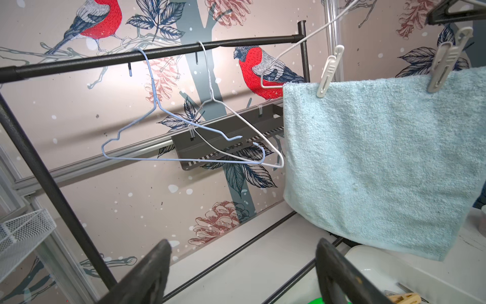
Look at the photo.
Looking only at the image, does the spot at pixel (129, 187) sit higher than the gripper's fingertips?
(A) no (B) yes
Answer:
B
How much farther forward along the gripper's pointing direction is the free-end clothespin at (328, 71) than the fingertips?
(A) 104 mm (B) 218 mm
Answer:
B
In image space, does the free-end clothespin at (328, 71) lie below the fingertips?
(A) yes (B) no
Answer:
B
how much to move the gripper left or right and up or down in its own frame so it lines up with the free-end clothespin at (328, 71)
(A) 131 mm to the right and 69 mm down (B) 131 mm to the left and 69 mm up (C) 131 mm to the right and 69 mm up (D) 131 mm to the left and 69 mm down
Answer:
C
